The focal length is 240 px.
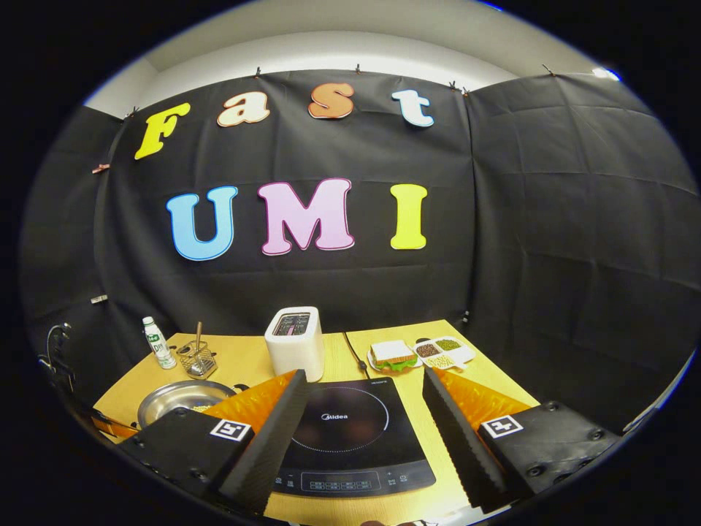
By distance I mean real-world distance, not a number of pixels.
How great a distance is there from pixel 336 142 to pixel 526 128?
2.889ft

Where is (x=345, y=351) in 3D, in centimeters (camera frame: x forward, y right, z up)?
(71.4, -2.0, -32.6)

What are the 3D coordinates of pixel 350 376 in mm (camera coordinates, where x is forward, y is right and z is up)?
(570, -5, -348)

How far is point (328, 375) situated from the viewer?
1.909ft

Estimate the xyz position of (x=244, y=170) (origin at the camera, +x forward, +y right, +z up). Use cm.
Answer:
(84.4, -44.7, 43.9)

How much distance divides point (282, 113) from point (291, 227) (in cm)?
62.1

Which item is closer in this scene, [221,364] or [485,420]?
[485,420]

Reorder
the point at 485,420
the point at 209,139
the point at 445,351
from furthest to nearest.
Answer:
the point at 209,139 > the point at 445,351 > the point at 485,420

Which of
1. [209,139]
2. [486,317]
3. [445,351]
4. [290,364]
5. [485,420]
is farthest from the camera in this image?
[486,317]

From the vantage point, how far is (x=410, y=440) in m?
0.277

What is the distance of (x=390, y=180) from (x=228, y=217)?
70.2cm

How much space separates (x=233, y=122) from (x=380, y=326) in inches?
50.40

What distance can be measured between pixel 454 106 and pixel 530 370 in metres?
1.596

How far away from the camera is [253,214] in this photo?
88.1 centimetres

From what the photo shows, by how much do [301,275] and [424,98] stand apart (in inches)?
47.93

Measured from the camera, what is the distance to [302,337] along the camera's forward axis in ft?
1.739

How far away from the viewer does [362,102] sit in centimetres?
88.3

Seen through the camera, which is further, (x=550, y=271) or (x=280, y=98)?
(x=280, y=98)

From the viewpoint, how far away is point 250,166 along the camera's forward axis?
0.847m

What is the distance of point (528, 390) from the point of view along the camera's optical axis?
2.245ft

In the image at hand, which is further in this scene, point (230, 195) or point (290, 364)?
point (230, 195)

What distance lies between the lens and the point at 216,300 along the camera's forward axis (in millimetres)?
898

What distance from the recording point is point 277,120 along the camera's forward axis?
83.2 centimetres
